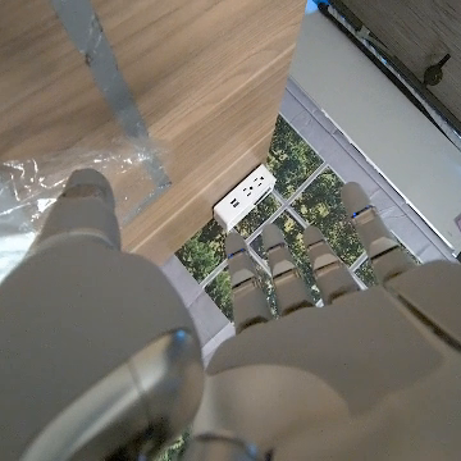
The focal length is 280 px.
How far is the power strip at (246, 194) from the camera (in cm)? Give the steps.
Actual span ≈ 14.3 cm
Opposite edges: (217, 222), (270, 173)
Span in the image = √((270 - 217)² + (222 - 173)²) = 72 px
Distance from the camera = focal length × actual span / span in the image = 280 × 14.3 / 72 = 55.6 cm
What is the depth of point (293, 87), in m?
0.678
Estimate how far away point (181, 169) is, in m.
0.359
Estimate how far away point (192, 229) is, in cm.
58.2
